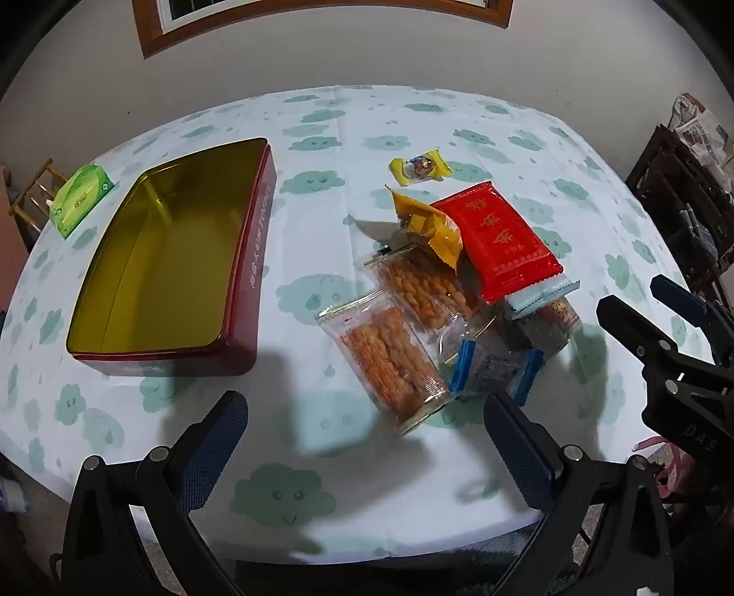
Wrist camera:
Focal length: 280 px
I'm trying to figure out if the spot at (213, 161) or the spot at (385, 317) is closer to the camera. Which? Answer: the spot at (385, 317)
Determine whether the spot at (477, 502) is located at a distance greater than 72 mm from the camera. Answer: yes
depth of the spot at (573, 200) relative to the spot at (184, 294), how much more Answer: 80 mm
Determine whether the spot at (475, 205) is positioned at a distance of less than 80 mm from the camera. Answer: no
